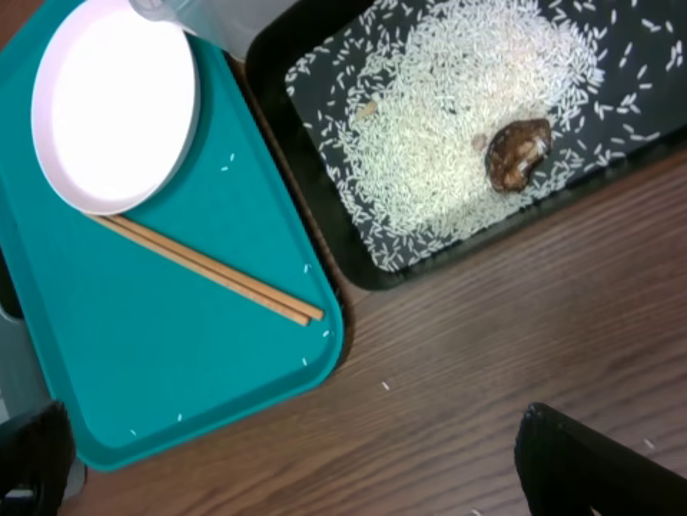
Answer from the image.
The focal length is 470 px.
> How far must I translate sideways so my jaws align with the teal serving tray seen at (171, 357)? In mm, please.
104 millimeters left
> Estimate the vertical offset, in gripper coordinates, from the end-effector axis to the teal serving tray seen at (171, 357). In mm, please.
169 millimeters down
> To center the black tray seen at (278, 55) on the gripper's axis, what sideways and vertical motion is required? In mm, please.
12 millimeters left, 64 millimeters up
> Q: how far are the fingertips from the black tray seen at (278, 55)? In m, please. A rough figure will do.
0.29 meters
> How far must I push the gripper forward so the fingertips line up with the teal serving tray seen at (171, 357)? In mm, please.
248 millimeters
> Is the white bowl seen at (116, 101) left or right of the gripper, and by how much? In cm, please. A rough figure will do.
16 centimeters left
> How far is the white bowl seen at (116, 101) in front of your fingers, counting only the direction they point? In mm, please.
352 millimeters
